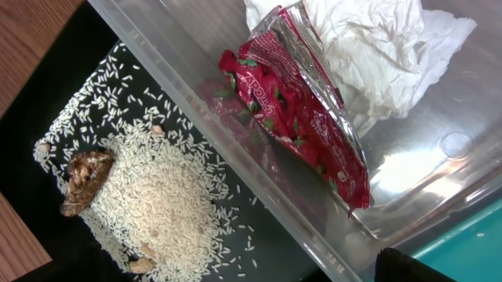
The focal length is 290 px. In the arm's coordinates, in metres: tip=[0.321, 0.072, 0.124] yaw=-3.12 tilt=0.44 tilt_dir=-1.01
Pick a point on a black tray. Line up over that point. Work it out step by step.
Black tray: pixel (86, 39)
Going straight down, the gripper lands at: (279, 190)
Error right in the image ≈ -0.151 m
Error up in the image ≈ 0.115 m
Image right, in the arm's axes = (cos(yaw), sin(yaw)) = (cos(-3.12), sin(-3.12)) = (-1.000, -0.022)
Image up, in the arm's axes = (-sin(yaw), cos(yaw)) = (0.022, -1.000)
Move = error right × image right + error up × image up = -0.151 × (-1.000, -0.022) + 0.115 × (0.022, -1.000) = (0.154, -0.112) m
Goal = tip + move = (0.321, 0.072) + (0.154, -0.112) = (0.475, -0.040) m
Length of the move = √(0.154² + (-0.112)²) = 0.190 m
Lined up before the move (within 0.02 m)? 0.190 ≥ 0.02, so no
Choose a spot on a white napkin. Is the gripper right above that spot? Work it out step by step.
White napkin: pixel (393, 40)
Going straight down, the gripper lands at: (279, 190)
Error right in the image ≈ 0.066 m
Error up in the image ≈ 0.096 m
Image right, in the arm's axes = (cos(yaw), sin(yaw)) = (cos(-3.12), sin(-3.12)) = (-1.000, -0.022)
Image up, in the arm's axes = (-sin(yaw), cos(yaw)) = (0.022, -1.000)
Move = error right × image right + error up × image up = 0.066 × (-1.000, -0.022) + 0.096 × (0.022, -1.000) = (-0.064, -0.097) m
Goal = tip + move = (0.321, 0.072) + (-0.064, -0.097) = (0.257, -0.025) m
Length of the move = √((-0.064)² + (-0.097)²) = 0.116 m
Lined up (within 0.02 m)? 0.116 ≥ 0.02, so no
